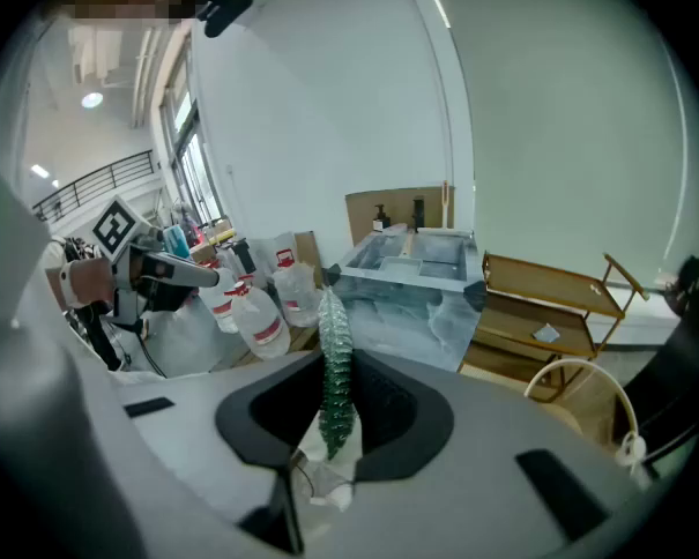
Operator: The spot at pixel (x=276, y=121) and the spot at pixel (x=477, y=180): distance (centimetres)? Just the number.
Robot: 133.1
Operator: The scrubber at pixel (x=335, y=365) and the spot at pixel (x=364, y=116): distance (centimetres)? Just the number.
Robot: 108.3
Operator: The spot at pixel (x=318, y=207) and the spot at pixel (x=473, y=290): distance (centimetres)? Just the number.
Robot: 106.3
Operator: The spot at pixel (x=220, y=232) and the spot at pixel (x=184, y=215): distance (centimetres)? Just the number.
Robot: 193.1
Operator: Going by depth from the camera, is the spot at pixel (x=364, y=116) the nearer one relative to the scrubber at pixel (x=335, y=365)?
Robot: No
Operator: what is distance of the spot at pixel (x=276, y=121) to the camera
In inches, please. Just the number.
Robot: 35.2
